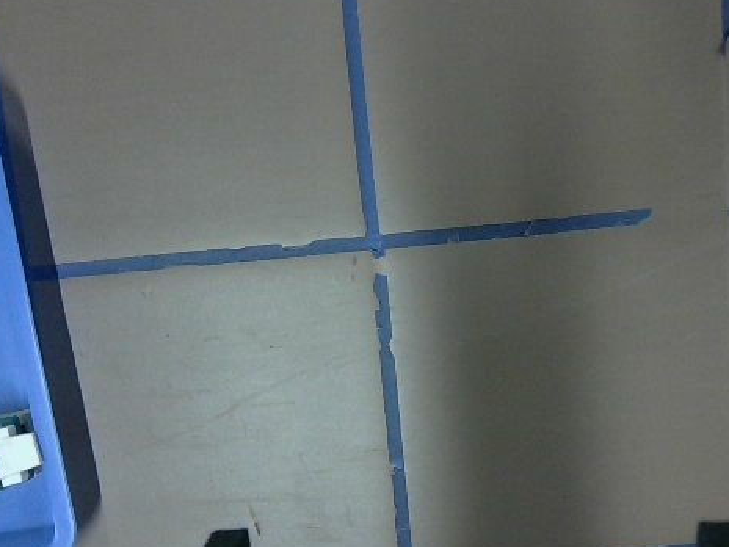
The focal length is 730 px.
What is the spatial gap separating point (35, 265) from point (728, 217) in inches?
18.31

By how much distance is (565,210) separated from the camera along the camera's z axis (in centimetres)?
47.7

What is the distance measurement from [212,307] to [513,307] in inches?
8.02

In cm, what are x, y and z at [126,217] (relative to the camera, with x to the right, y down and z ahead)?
(-15.8, -3.8, 49.7)

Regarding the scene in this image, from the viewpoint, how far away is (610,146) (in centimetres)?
47.0

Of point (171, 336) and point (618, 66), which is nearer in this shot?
point (618, 66)

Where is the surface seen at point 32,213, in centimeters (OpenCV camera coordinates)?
(-22.1, -4.0, 50.1)

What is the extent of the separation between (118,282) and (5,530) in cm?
19.5

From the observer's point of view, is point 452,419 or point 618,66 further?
point 452,419

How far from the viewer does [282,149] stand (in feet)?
1.592

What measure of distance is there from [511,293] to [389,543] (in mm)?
196

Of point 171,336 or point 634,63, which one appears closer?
point 634,63

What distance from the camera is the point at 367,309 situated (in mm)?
493

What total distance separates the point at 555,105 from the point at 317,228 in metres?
0.176

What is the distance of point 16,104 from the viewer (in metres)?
0.494

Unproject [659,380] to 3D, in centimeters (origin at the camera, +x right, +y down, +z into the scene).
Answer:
(20.1, 7.3, 48.5)

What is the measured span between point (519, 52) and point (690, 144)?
128mm

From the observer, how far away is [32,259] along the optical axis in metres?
0.504

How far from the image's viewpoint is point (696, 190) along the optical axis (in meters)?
0.469

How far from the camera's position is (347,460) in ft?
1.660

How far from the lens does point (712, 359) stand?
48.1 centimetres
